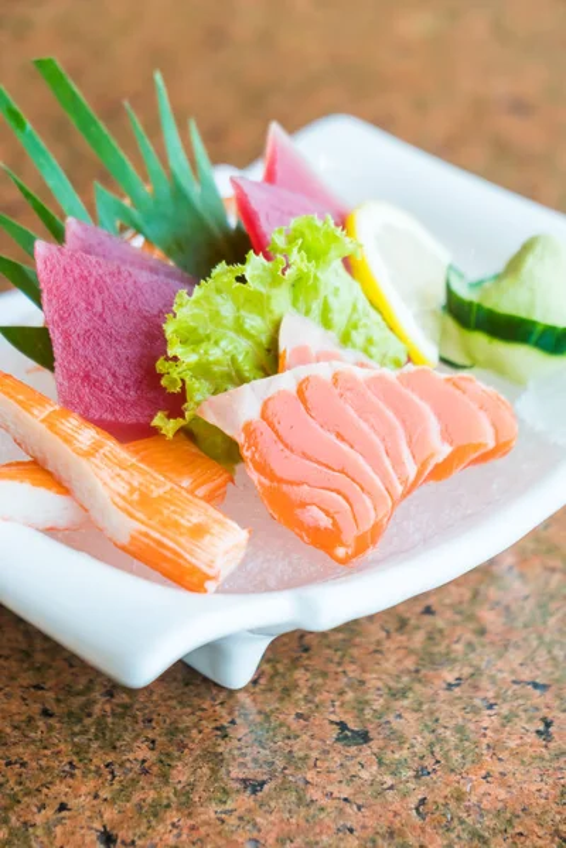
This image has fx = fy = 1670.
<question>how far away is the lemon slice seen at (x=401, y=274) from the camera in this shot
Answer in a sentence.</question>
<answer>The estimated depth of the lemon slice seen at (x=401, y=274) from the camera is 49.1 centimeters.</answer>
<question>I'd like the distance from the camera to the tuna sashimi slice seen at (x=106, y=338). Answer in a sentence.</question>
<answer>The estimated depth of the tuna sashimi slice seen at (x=106, y=338) from the camera is 43.2 centimeters.</answer>
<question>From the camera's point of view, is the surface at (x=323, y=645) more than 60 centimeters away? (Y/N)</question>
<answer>N</answer>
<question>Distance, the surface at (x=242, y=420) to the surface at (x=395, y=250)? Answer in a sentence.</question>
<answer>In the real scene, the surface at (x=242, y=420) and the surface at (x=395, y=250) are separated by 10.4 centimeters, point to point.</answer>
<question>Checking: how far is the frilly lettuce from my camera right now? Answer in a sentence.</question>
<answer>Measured from the camera, the frilly lettuce is 43.2 centimeters away.</answer>
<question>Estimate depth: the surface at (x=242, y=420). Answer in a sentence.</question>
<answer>Measured from the camera, the surface at (x=242, y=420) is 41.1 centimeters away.</answer>
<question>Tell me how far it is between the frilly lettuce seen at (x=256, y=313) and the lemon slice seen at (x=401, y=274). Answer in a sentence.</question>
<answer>The vector from the frilly lettuce seen at (x=256, y=313) to the lemon slice seen at (x=401, y=274) has a length of 7.3 centimeters.</answer>
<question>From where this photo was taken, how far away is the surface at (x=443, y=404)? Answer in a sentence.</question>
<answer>The picture puts the surface at (x=443, y=404) at a depth of 42.1 centimeters.</answer>
